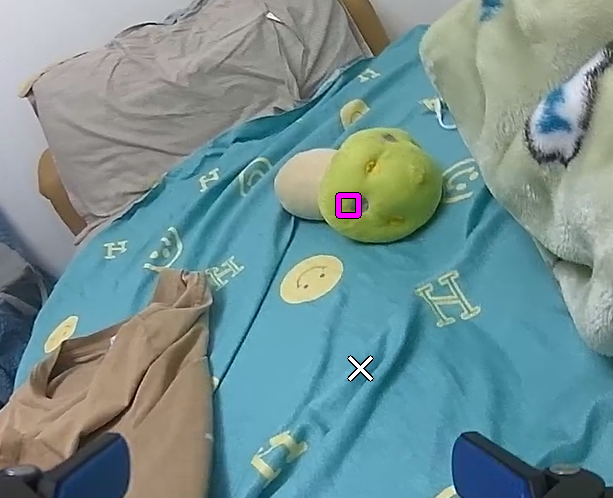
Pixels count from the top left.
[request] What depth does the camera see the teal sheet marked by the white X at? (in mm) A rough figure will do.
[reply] About 385 mm.
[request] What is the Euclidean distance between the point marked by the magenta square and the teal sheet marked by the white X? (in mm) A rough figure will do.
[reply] About 190 mm.
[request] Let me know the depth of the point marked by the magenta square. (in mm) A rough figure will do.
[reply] About 529 mm.
